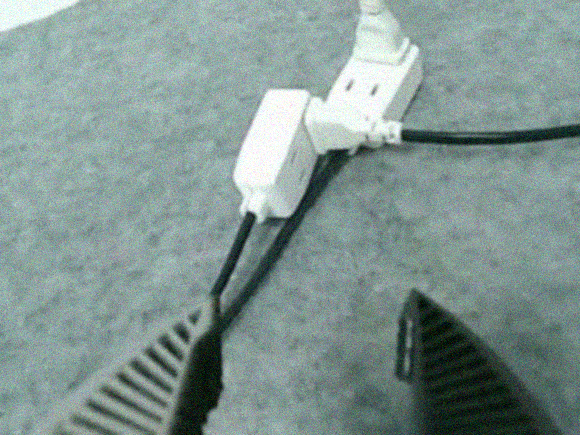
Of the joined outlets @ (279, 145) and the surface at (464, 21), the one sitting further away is the surface at (464, 21).
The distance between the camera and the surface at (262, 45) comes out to 34.5 centimeters.
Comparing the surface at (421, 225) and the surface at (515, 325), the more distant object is the surface at (421, 225).
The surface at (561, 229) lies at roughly 22.3 centimeters from the camera.
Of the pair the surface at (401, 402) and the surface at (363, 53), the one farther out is the surface at (363, 53).
